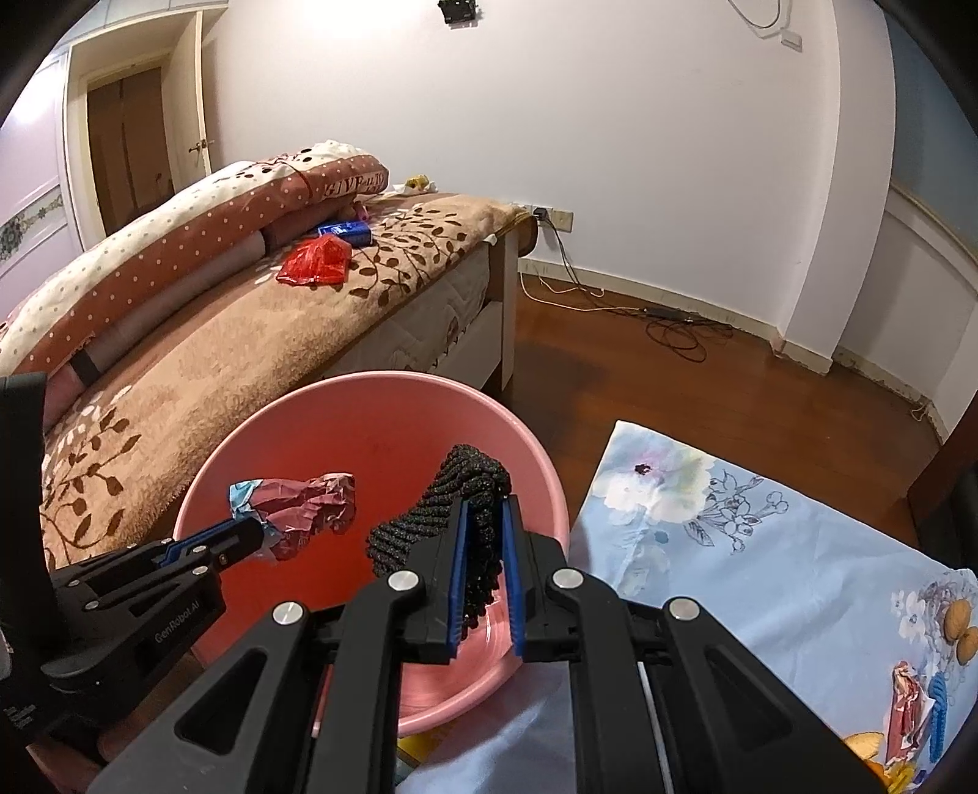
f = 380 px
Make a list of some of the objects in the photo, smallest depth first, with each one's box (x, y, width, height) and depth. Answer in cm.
- pink plastic basin: [174, 371, 395, 365]; 27.0 cm
- red candy wrapper: [276, 235, 77, 51]; 41.2 cm
- blue package: [317, 220, 55, 28]; 48.1 cm

